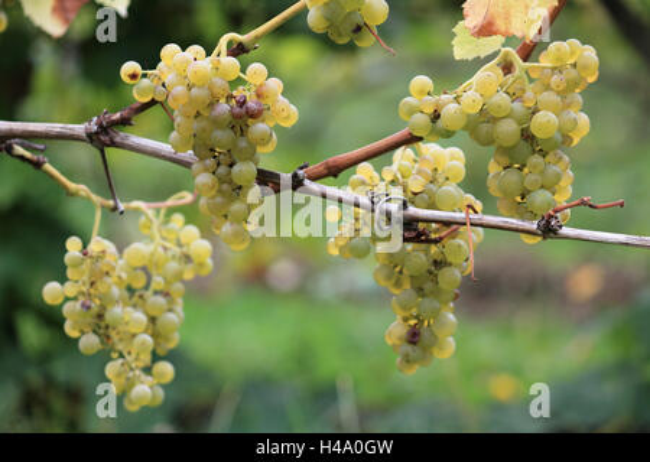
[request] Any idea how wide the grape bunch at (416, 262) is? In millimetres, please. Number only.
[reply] 88
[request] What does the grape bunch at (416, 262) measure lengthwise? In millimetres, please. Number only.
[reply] 125
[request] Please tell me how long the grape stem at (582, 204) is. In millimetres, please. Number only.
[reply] 42
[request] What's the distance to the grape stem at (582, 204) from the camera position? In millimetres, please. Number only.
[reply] 521
